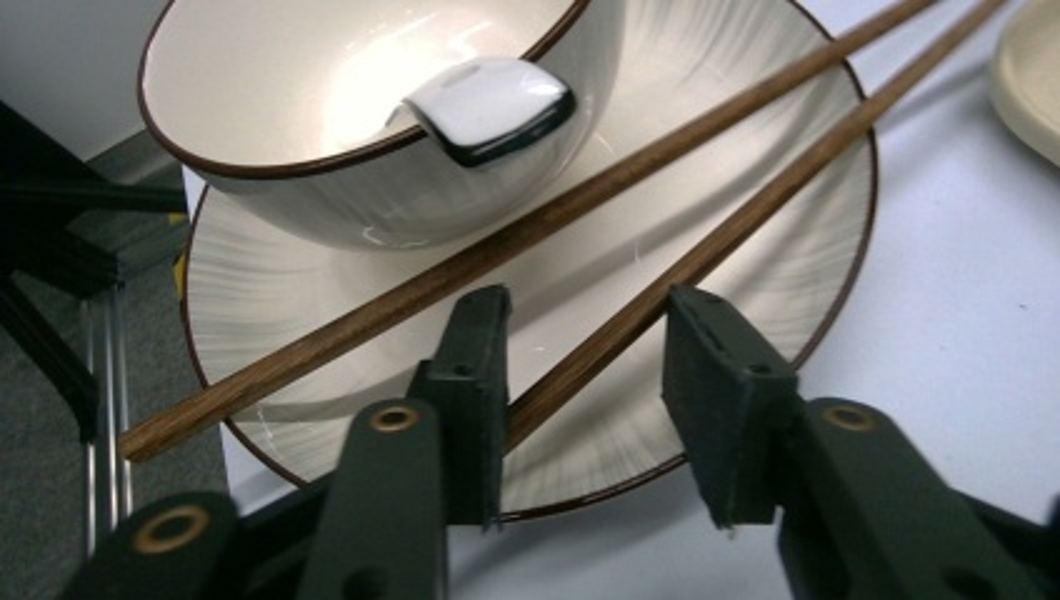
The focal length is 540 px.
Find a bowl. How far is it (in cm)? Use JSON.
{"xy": [278, 81], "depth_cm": 15.0}
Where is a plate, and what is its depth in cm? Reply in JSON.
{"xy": [273, 283], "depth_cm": 16.5}
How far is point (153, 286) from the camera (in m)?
1.180
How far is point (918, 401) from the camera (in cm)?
12.0
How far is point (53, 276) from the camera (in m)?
1.139
